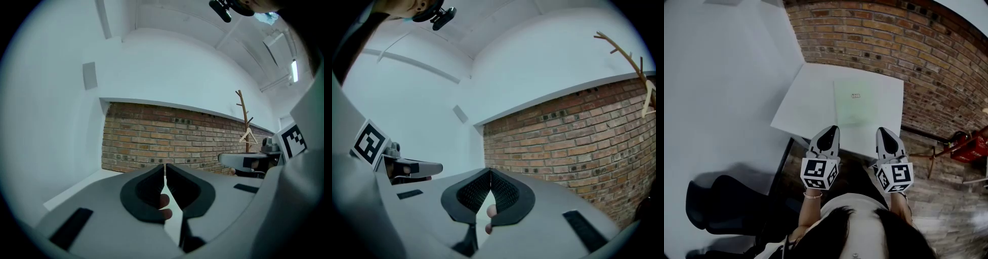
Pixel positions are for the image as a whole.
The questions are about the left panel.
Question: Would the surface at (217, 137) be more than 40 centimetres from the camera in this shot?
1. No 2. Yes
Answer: 2

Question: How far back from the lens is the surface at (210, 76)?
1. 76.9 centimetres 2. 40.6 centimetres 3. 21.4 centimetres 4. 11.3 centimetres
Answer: 1

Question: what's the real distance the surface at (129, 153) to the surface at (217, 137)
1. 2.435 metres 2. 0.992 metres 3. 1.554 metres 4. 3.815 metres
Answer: 2

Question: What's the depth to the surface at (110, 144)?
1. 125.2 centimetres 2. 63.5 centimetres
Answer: 2

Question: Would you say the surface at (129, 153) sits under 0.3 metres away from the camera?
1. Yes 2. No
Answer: 2

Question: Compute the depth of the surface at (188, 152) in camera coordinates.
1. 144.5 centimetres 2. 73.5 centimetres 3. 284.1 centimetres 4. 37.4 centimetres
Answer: 2

